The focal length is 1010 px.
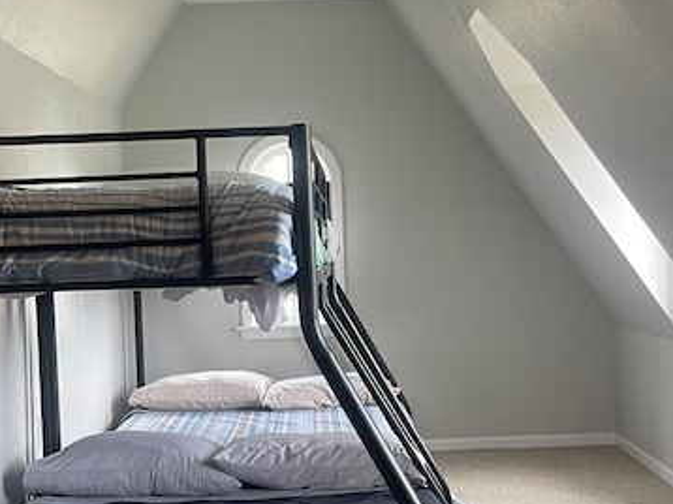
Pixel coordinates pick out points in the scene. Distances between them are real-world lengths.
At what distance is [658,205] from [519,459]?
2.12 m

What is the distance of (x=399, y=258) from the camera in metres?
5.55

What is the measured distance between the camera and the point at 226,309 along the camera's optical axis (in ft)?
18.2

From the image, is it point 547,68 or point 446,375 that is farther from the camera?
point 446,375

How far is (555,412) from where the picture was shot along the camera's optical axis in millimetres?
5575

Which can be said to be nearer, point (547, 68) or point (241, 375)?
point (547, 68)

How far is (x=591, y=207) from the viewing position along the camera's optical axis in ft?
14.8

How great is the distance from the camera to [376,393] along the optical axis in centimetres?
279

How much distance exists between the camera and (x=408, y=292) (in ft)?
18.2

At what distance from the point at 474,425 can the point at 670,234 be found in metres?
2.24

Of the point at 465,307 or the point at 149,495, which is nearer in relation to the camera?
the point at 149,495

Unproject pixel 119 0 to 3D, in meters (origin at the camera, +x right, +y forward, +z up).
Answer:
(-0.92, 4.28, 1.06)

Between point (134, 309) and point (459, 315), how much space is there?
1.76 metres

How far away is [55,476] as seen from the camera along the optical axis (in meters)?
3.15

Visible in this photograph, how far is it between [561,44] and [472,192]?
7.69 feet

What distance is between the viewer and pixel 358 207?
18.2ft

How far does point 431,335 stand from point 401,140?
3.55ft

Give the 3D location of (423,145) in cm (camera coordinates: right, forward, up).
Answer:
(48, 554, 58)

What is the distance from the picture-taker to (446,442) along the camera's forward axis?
553cm

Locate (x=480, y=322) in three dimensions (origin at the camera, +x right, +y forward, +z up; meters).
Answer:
(0.79, 5.56, -0.39)

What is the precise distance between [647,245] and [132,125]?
2745 millimetres
